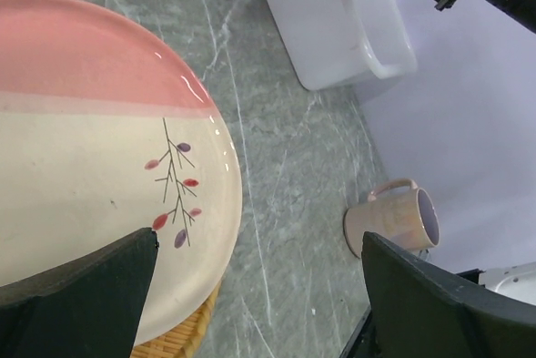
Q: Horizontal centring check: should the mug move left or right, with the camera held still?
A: left
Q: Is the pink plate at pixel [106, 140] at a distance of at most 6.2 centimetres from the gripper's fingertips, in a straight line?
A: no
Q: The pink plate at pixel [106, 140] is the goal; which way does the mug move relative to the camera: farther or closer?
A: closer
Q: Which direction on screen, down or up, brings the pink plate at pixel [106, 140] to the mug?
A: down
